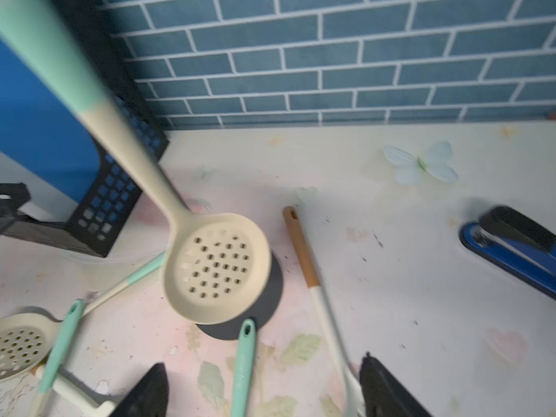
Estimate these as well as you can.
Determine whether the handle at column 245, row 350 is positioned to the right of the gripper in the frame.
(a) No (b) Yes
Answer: a
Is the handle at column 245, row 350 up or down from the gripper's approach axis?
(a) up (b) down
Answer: b
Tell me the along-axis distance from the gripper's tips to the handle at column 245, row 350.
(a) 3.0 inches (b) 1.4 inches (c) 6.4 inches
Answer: c
